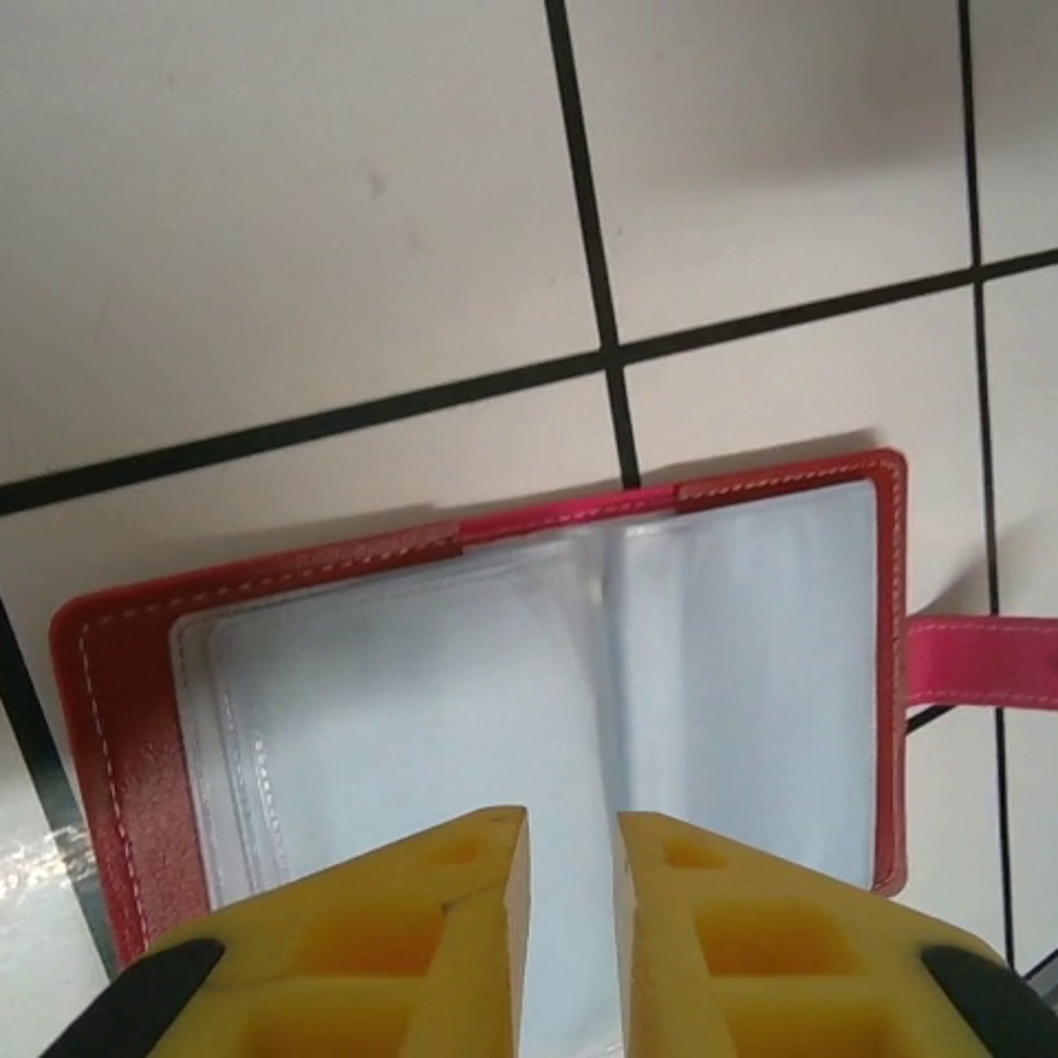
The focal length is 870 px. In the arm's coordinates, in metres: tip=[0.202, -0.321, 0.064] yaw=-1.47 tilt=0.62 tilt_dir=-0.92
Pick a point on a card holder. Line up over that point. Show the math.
Card holder: pixel (519, 664)
Going straight down, the gripper lands at: (414, 721)
Offset right in the image ~ 0.018 m
Offset up in the image ~ 0.006 m
Image right, in the arm's axes = (cos(yaw), sin(yaw)) = (cos(-1.47), sin(-1.47)) = (0.101, -0.995)
Image up, in the arm's axes = (-sin(yaw), cos(yaw)) = (0.995, 0.101)
Move = offset right * image right + offset up * image up = 0.018 * (0.101, -0.995) + 0.006 * (0.995, 0.101) = (0.008, -0.017) m
New position = tip + move = (0.202, -0.321) + (0.008, -0.017) = (0.210, -0.338) m
Distance to move = sqrt(0.008**2 + (-0.017)**2) = 0.019 m
Already lined up (within 0.02 m)? 0.019 < 0.02, so yes
